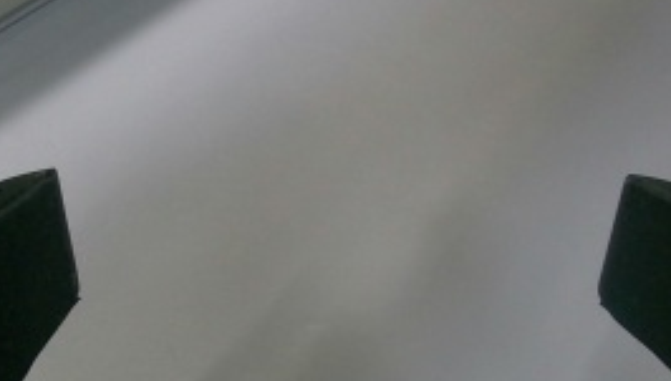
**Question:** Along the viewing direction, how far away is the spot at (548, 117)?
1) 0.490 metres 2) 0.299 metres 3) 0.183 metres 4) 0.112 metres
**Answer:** 3)

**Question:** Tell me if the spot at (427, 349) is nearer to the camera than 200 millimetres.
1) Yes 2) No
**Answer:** 1)

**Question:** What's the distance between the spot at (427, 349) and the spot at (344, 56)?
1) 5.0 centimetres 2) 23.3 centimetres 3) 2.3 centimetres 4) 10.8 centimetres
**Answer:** 4)

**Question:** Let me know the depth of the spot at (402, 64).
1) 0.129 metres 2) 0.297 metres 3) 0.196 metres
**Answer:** 3)

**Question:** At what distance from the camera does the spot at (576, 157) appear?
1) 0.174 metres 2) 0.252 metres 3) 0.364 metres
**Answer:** 1)

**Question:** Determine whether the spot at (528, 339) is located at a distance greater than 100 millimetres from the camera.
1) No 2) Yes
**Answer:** 2)

